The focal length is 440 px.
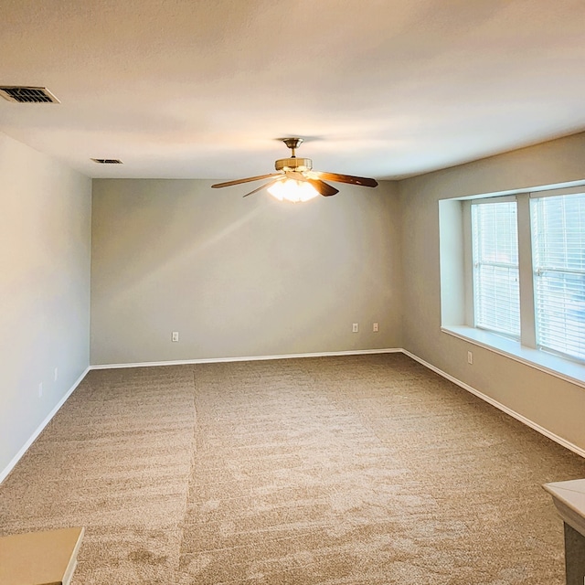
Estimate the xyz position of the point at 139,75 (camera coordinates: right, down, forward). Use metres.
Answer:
(-0.66, -0.94, 1.92)

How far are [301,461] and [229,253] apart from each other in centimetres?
318

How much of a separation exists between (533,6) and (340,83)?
2.80 ft

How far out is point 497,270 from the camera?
455 cm

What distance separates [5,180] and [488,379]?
4.31 m

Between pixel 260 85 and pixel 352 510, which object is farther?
pixel 352 510

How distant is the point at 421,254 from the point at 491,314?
1.16 meters

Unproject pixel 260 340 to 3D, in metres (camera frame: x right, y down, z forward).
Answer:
(-0.43, 0.63, 5.80)

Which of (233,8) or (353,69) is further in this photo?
(353,69)

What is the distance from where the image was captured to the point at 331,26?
59.4 inches

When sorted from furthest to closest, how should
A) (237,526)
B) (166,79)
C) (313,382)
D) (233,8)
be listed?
(313,382) > (237,526) > (166,79) > (233,8)

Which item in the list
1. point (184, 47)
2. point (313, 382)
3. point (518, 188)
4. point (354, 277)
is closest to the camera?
point (184, 47)

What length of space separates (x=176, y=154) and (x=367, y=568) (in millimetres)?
3272

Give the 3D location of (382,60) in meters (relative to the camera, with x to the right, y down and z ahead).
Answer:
(0.37, -0.95, 1.81)

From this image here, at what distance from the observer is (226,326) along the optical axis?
5.72 metres

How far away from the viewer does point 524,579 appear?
6.42 feet

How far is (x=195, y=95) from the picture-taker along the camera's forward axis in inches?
86.2

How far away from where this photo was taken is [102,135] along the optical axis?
3.04m

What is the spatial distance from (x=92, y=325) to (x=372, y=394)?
3.46m

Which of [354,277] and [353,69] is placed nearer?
[353,69]

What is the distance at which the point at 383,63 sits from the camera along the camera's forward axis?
6.01 ft

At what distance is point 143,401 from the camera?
4.33 metres

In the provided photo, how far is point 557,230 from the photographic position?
3.72 m
